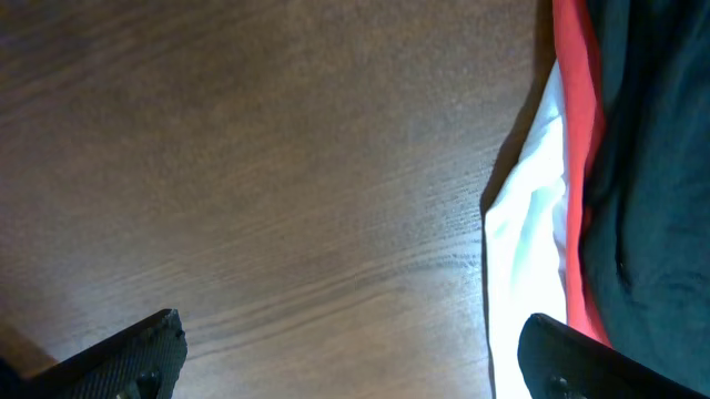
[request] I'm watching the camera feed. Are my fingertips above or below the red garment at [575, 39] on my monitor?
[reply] Below.
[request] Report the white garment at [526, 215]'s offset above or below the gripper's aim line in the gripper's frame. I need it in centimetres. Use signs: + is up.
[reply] -2.7
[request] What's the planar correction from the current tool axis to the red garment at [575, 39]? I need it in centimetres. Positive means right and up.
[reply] +10.8, +6.9
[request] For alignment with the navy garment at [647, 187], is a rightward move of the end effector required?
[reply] Yes.
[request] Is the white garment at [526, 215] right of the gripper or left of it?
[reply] right
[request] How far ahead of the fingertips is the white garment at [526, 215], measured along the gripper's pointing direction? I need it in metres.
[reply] 0.118
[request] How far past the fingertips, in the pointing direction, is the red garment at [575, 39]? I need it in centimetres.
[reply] 11.8
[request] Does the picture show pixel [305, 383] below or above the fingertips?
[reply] Below.
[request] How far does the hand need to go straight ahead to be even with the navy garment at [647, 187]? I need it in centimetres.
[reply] 9.4
